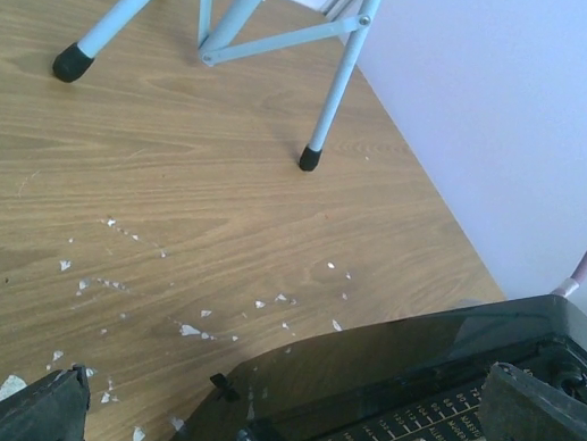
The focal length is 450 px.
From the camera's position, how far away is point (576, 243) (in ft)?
2.056

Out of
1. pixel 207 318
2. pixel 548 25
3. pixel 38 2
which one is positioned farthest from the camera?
pixel 548 25

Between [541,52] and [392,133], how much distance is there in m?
0.226

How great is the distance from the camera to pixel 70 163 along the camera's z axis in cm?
28.8

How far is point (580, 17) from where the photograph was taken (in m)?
0.600

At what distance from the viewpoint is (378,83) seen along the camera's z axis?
31.43 inches

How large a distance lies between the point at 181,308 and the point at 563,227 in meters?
0.575

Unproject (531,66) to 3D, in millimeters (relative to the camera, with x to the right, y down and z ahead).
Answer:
(337, -217, 642)

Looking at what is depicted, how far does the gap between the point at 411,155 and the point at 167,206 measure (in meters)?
0.484

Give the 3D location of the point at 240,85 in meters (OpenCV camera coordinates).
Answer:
(-0.057, -0.143, 0.478)

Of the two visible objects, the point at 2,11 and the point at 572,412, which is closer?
the point at 572,412

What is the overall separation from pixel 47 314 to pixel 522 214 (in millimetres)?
644

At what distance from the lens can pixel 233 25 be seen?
39.1cm

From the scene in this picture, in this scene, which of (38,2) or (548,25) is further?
(548,25)

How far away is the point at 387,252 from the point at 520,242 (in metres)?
0.294

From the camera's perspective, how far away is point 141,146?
0.338 meters

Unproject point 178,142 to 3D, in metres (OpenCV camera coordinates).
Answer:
(-0.095, -0.064, 0.368)

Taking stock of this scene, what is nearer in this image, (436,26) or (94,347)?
(94,347)

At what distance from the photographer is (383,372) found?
6.52 inches

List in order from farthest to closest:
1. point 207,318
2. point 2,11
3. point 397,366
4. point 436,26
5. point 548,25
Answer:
point 436,26 > point 548,25 > point 2,11 > point 207,318 > point 397,366

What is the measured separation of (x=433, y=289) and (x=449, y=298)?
0.030 meters

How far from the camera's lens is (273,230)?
38.8cm

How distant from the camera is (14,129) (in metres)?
0.274
